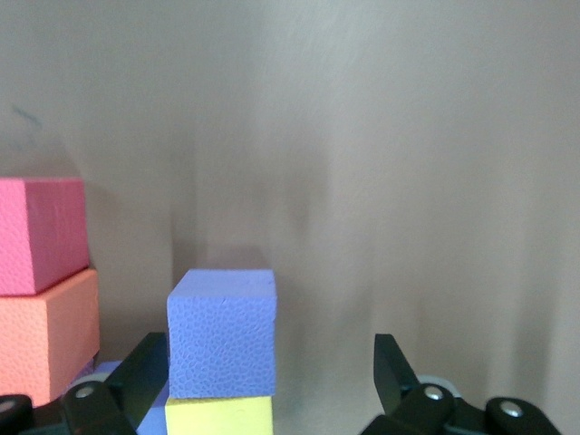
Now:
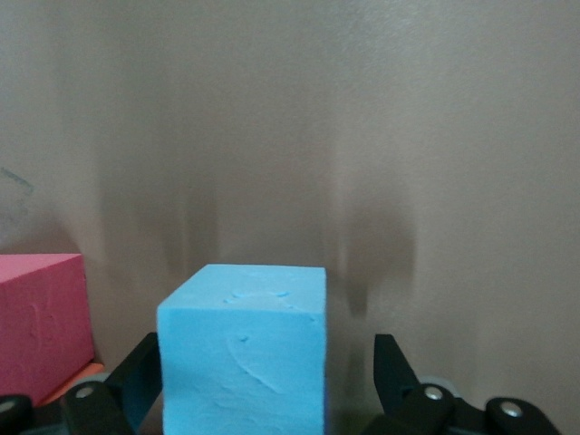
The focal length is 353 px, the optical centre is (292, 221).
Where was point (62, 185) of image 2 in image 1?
[68, 124]
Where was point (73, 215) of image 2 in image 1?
[77, 148]
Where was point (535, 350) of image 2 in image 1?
[410, 248]
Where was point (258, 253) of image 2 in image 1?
[224, 179]
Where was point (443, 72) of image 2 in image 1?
[351, 59]
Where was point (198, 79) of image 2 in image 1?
[182, 50]
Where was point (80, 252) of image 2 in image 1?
[82, 178]
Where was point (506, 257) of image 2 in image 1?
[391, 185]
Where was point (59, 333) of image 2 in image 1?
[68, 234]
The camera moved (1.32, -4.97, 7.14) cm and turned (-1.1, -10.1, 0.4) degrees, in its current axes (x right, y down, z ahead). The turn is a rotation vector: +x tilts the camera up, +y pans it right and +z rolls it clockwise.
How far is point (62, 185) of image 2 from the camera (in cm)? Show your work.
In image 1: (68, 124)
Lens distortion: small
Corrected for the turn = (68, 124) rotated by (1.1, 10.1, -0.4) degrees = (146, 127)
Parallax in x = 146 − 62 = 84 px
Pixels from centre = 146 − 292 = -146 px
Depth = (focal length × move right − pixels from centre × move ahead) / parallax = (353 × 1.32 − (-146) × 7.14) / 84 = (465.96 − (-1042.44)) / 84 = 1508.4 / 84 = 18.0 cm
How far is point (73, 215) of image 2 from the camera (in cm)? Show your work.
In image 1: (77, 148)
Lens distortion: small
Corrected for the turn = (77, 148) rotated by (1.1, 10.1, -0.4) degrees = (154, 149)
Parallax in x = 154 − 73 = 81 px
Pixels from centre = 154 − 292 = -138 px
Depth = (focal length × move right − pixels from centre × move ahead) / parallax = (353 × 1.32 − (-138) × 7.14) / 81 = (465.96 − (-985.32)) / 81 = 1451.28 / 81 = 17.9 cm
